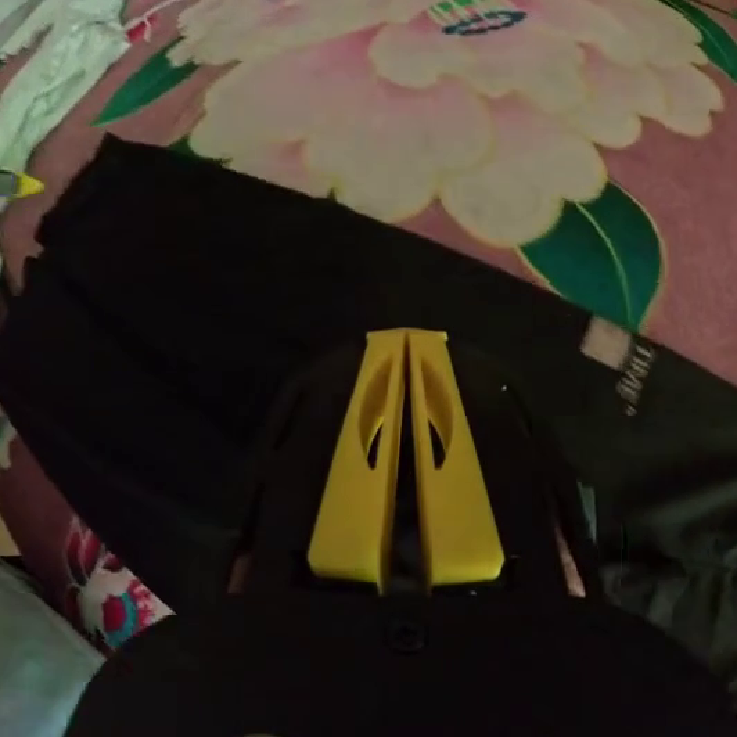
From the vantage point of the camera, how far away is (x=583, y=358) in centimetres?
24.1

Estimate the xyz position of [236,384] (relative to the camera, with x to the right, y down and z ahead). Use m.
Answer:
(-0.101, 0.013, 0.286)

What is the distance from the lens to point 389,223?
295mm

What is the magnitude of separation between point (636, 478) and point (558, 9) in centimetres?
56.6

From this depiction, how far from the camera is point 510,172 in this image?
28.8 cm

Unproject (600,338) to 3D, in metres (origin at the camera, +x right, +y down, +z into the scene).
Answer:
(0.162, -0.019, 0.240)

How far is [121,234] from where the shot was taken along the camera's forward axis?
351 millimetres

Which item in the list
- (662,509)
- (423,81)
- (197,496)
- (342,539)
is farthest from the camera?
(423,81)

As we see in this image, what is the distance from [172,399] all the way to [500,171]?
333 millimetres

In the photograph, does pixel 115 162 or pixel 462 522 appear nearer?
pixel 462 522

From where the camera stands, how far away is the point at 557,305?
25.2 cm

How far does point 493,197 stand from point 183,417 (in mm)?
305

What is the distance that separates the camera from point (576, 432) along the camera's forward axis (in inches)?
9.16

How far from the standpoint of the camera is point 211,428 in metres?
0.282

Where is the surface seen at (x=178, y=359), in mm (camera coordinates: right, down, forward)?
(-158, -6, 301)

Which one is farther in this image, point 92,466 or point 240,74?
point 240,74

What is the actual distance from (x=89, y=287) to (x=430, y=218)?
1.145 feet

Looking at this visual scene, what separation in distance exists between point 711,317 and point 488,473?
0.975ft

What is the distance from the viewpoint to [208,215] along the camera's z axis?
0.331 meters

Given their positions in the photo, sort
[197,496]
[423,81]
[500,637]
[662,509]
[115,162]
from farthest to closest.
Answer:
[115,162], [423,81], [197,496], [662,509], [500,637]

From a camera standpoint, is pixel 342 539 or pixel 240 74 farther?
pixel 240 74

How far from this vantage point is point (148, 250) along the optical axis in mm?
336

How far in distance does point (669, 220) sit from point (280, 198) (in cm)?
34.6
